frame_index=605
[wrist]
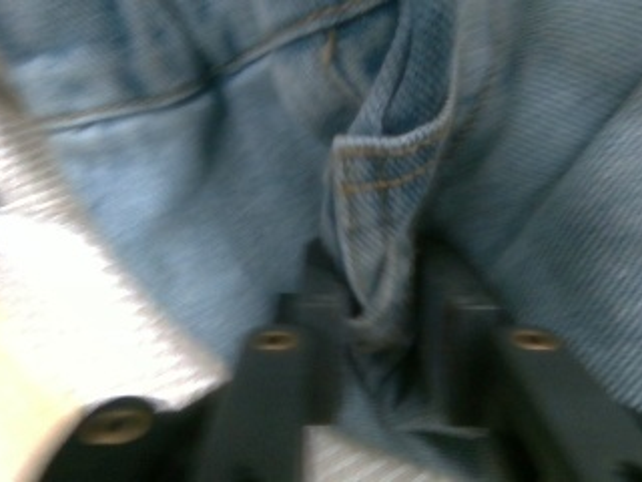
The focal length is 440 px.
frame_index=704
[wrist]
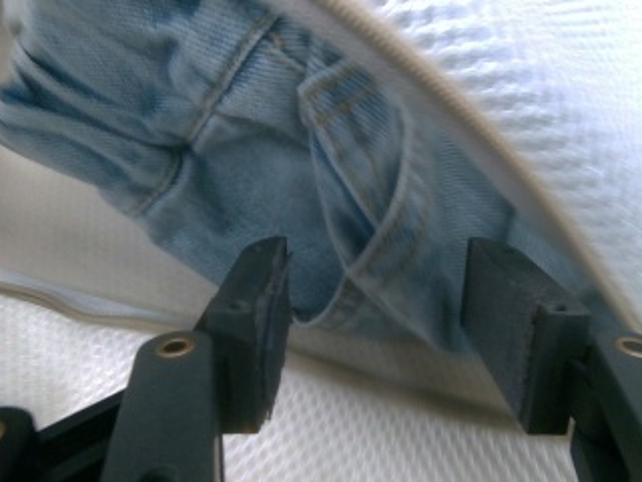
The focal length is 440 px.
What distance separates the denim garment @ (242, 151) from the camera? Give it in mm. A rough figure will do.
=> roughly 105 mm
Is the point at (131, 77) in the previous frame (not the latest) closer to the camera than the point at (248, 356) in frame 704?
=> no
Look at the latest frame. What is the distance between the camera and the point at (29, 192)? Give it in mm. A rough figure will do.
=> roughly 184 mm
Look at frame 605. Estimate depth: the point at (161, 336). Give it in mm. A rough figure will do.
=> roughly 97 mm
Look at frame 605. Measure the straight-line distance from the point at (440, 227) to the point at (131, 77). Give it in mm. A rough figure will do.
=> roughly 75 mm
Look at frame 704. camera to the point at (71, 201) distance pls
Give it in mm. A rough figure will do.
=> roughly 182 mm
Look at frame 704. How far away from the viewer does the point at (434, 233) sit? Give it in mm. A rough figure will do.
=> roughly 96 mm
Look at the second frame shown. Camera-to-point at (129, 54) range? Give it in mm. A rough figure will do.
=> roughly 95 mm
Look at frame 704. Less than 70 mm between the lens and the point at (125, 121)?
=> no
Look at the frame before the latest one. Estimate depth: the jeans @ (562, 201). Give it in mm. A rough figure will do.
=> roughly 80 mm
